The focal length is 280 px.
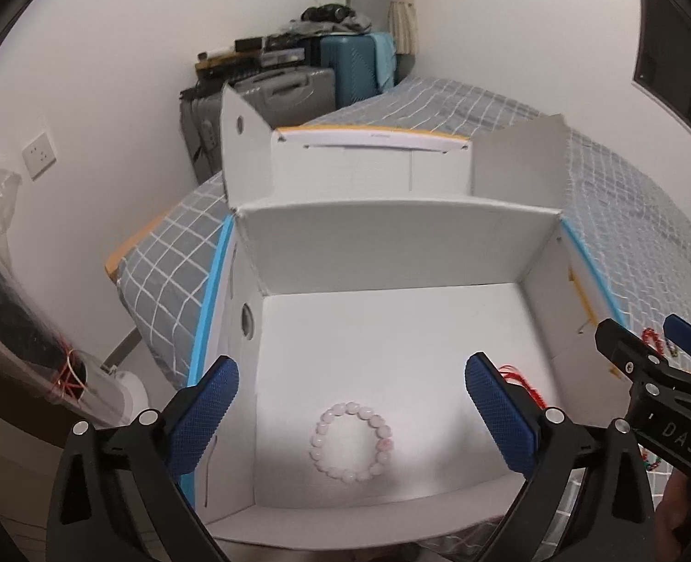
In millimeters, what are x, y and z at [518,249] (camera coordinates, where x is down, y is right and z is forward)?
(-36, 197, 278)

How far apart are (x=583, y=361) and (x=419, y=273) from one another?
0.211 metres

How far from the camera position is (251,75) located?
2.035ft

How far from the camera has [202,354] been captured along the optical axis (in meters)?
0.150

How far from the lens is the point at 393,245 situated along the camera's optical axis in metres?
0.267

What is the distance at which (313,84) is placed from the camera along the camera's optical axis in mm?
702

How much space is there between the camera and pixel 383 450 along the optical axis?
213 millimetres

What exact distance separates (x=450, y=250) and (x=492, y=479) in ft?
0.772

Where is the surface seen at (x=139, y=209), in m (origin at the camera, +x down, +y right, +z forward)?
(-0.224, -0.642, 0.688)

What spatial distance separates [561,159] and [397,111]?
65.5 centimetres

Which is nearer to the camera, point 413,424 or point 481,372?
point 481,372

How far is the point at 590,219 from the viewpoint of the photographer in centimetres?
48.0

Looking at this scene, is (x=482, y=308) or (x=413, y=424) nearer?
(x=413, y=424)

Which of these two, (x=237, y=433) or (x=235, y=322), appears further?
(x=235, y=322)

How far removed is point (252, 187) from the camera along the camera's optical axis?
28.5 cm

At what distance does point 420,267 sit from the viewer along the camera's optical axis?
294 millimetres

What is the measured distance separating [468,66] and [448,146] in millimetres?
883
